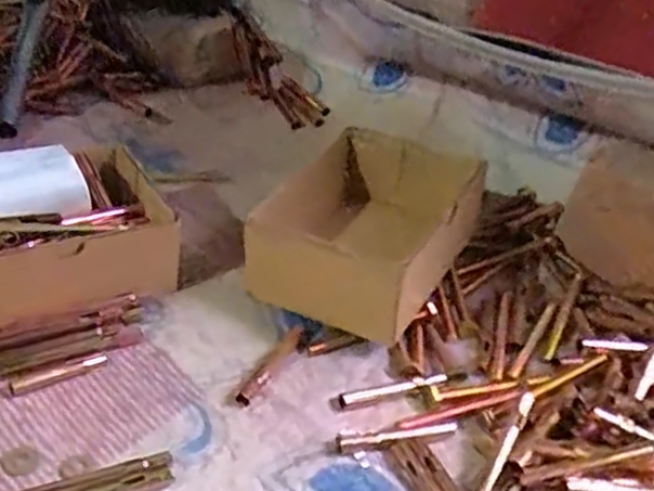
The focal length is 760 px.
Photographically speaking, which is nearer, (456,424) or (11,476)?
(11,476)

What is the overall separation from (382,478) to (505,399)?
11.7 centimetres

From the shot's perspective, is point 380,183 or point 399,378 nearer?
point 399,378

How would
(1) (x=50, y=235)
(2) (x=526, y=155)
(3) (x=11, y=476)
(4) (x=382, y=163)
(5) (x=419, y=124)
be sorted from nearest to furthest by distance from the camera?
(3) (x=11, y=476)
(1) (x=50, y=235)
(4) (x=382, y=163)
(2) (x=526, y=155)
(5) (x=419, y=124)

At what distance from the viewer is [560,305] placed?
25.98 inches

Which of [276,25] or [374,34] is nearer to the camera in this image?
[374,34]

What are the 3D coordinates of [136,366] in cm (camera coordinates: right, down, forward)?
(-13.5, 8.6, 53.3)

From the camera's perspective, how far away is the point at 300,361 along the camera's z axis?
560mm

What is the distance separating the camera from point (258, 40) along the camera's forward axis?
0.998 meters

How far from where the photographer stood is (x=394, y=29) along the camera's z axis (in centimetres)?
75.1

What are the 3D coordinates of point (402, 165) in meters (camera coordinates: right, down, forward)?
(0.068, -0.074, 0.708)

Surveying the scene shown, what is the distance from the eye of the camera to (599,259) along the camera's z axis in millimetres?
705

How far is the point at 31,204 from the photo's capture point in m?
0.568

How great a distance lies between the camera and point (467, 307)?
657 millimetres

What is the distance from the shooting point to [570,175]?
2.502 feet

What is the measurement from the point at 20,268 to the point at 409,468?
293 mm

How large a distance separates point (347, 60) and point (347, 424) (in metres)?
0.547

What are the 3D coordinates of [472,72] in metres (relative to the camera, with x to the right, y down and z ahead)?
(0.133, -0.160, 0.715)

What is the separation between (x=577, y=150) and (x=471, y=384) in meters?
0.291

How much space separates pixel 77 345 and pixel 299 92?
499mm

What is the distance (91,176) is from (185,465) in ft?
0.876

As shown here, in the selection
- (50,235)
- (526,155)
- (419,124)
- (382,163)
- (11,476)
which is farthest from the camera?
(419,124)

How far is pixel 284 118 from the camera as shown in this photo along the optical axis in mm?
912
